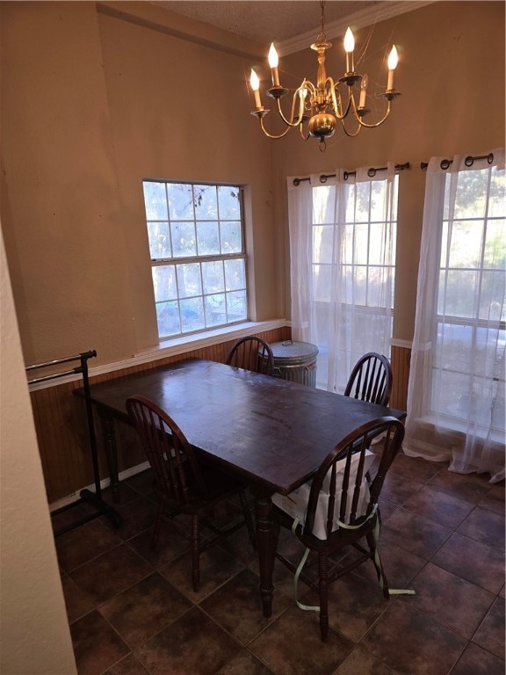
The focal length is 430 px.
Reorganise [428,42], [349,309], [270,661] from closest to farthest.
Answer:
[270,661]
[428,42]
[349,309]

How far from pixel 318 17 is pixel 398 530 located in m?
3.37

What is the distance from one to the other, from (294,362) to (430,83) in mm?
2054

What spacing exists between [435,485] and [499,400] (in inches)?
26.6

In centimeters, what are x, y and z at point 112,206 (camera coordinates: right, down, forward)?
(-90, -83, 272)

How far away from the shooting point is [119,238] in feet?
9.11

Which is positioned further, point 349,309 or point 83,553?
point 349,309

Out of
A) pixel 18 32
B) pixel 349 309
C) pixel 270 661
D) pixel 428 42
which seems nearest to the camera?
pixel 270 661

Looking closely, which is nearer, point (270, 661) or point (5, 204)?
point (270, 661)

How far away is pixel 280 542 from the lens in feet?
7.51

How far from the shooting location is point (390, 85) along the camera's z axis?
5.36 feet

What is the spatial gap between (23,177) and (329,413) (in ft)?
6.80

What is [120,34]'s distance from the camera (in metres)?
2.70

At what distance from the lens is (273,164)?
12.4ft

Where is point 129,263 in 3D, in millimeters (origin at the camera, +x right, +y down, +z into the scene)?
(-845, -508, 2932)

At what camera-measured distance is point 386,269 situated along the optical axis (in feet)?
10.1

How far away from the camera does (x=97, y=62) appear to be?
2543 millimetres

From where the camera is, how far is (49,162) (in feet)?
7.96

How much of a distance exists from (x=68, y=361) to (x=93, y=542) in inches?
40.1

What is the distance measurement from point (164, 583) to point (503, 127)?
10.1ft

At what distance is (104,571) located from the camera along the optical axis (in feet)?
7.07

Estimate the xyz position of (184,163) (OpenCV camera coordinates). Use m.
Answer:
(-0.50, -1.27, 3.13)
